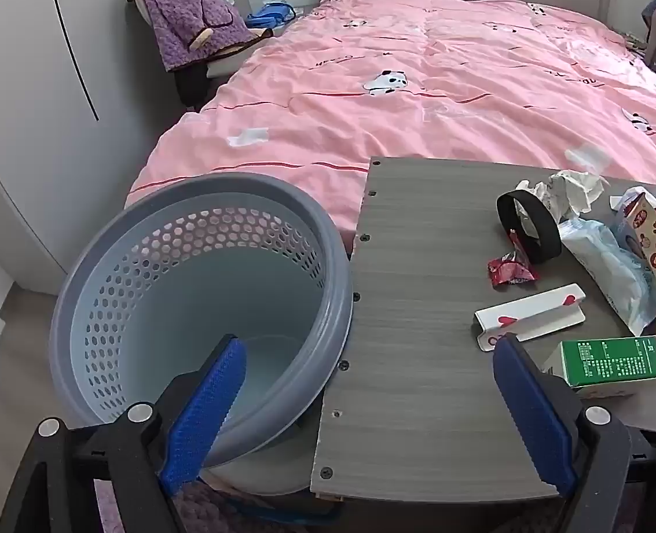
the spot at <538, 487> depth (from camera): 15.1 cm
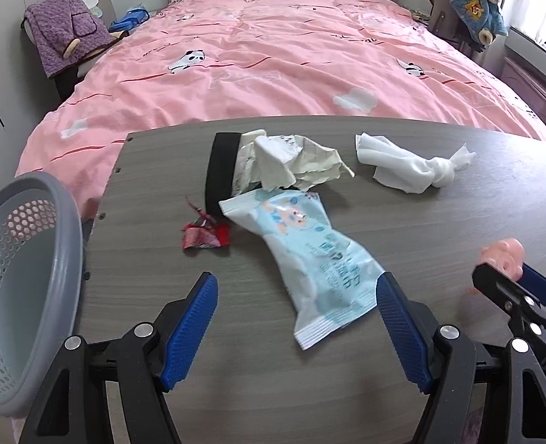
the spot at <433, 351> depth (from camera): 6.5 cm
